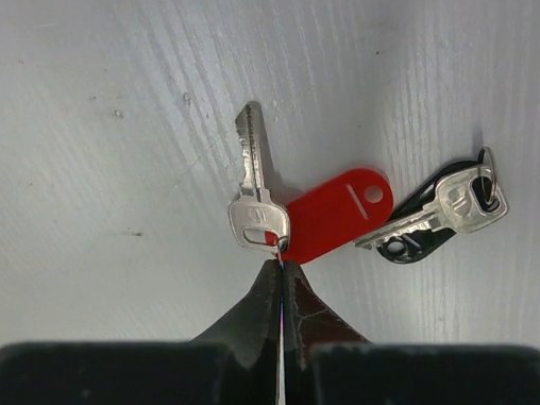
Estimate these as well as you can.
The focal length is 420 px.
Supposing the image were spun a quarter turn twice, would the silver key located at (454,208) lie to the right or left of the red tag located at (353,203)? left
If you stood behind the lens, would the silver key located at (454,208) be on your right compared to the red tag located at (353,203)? yes
